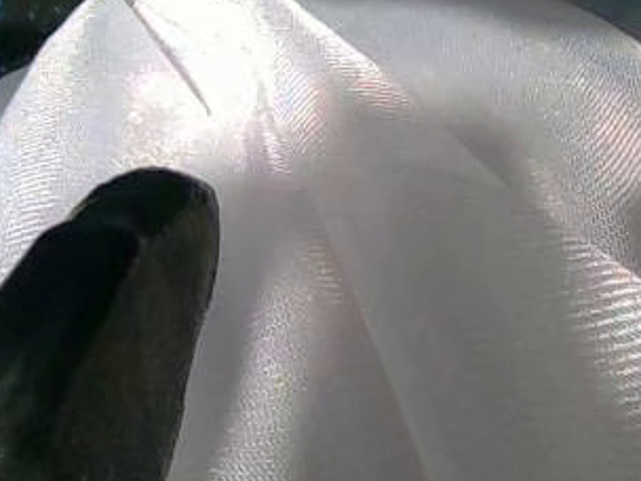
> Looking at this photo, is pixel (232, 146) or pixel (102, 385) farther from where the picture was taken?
Pixel (232, 146)
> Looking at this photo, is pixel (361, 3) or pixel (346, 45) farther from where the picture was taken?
Pixel (361, 3)
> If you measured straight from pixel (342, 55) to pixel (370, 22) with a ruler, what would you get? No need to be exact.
3 centimeters
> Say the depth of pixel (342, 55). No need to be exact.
21 centimeters
